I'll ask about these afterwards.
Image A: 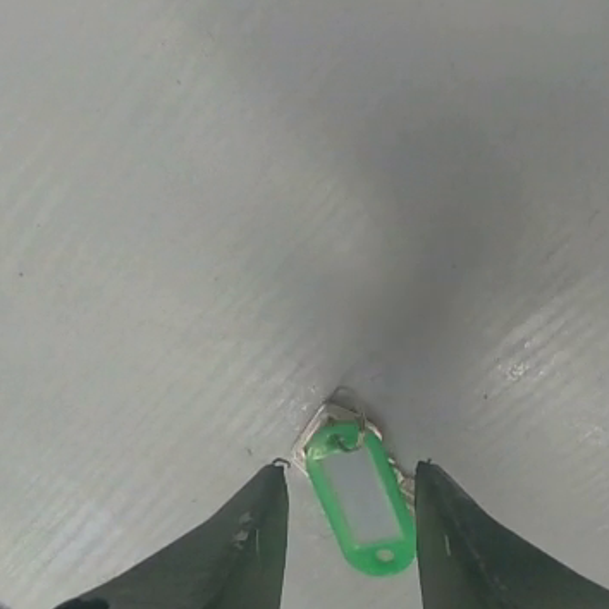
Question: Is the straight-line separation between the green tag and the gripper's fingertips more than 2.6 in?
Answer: no

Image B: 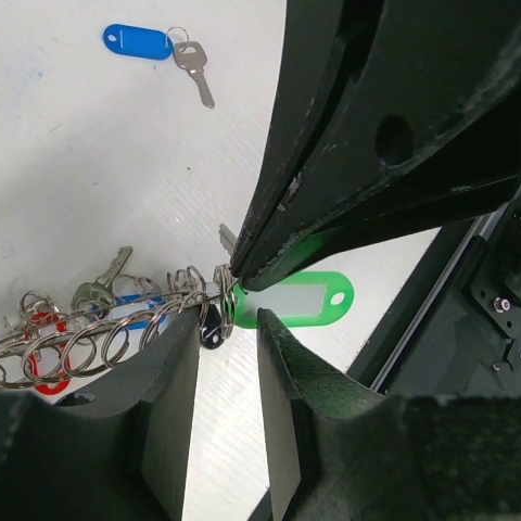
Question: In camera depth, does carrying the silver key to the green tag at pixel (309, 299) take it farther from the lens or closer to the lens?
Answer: closer

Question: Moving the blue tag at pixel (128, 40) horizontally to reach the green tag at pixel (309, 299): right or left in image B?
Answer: right

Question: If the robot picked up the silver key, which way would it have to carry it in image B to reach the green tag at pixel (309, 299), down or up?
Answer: down

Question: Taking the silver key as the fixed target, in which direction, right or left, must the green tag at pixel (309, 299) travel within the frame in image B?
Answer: left

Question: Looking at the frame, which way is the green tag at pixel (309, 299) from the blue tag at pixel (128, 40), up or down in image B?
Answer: down

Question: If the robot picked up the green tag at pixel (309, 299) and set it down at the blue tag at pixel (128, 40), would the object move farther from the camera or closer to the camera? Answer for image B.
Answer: farther

